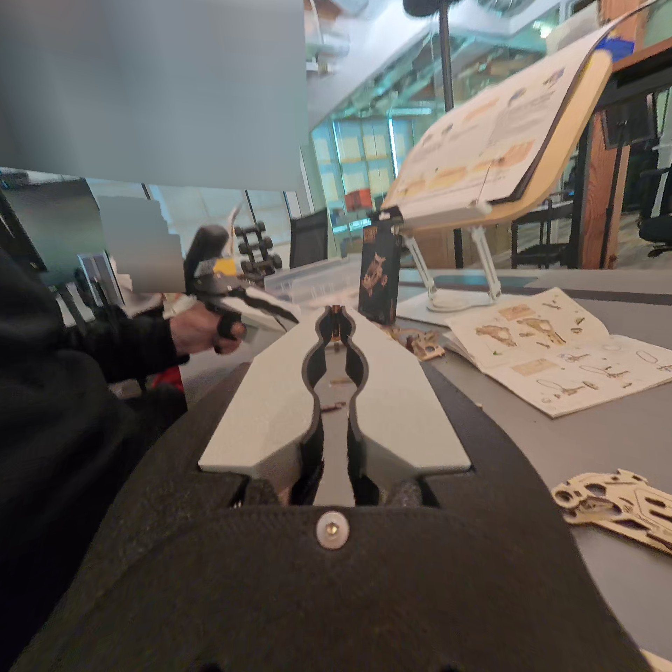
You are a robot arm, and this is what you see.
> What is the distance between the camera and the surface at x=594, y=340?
0.32 m
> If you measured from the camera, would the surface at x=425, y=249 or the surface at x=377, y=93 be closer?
the surface at x=425, y=249
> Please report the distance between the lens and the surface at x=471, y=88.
3.84 m
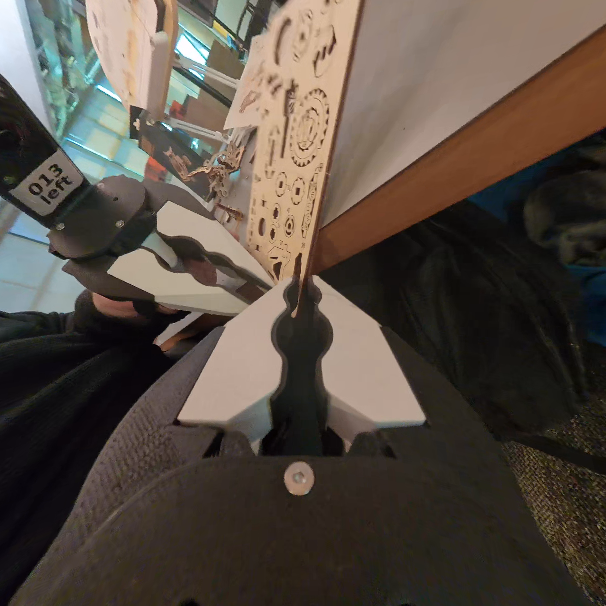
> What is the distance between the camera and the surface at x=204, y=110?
3.13 m
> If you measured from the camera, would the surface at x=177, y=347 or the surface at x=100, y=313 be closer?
the surface at x=100, y=313
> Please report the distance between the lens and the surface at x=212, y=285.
0.16 m
